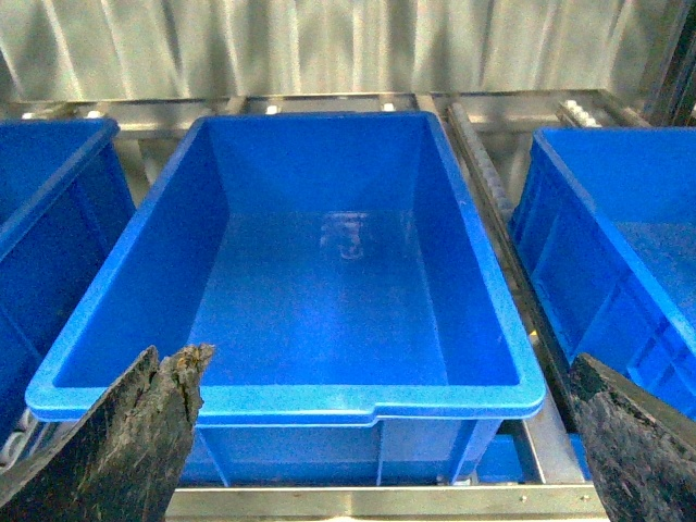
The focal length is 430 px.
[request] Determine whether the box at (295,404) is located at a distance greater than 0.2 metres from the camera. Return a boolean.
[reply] true
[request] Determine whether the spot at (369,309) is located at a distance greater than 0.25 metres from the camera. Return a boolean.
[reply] true
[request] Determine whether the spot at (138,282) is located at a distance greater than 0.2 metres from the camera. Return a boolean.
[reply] true
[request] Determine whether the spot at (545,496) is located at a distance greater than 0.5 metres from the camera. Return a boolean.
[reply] false
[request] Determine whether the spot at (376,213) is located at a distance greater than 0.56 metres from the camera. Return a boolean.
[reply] true
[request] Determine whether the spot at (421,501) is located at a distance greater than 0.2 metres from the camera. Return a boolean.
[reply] true
